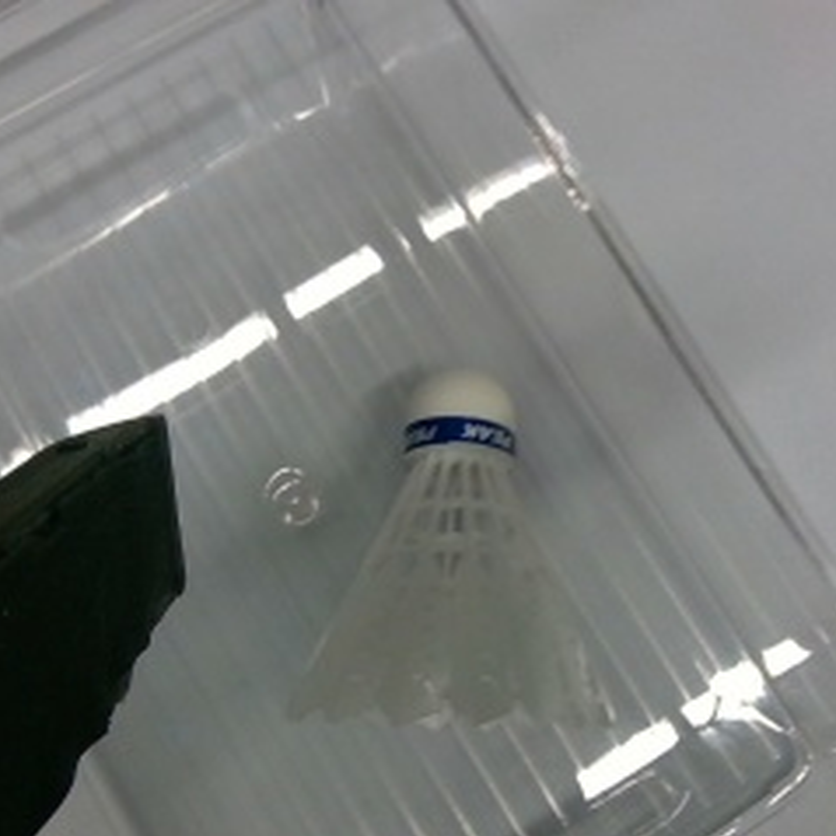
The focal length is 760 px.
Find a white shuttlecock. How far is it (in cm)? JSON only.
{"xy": [449, 645], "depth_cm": 18.5}
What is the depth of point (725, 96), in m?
0.206
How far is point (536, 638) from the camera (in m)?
0.187
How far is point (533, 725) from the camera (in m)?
0.186
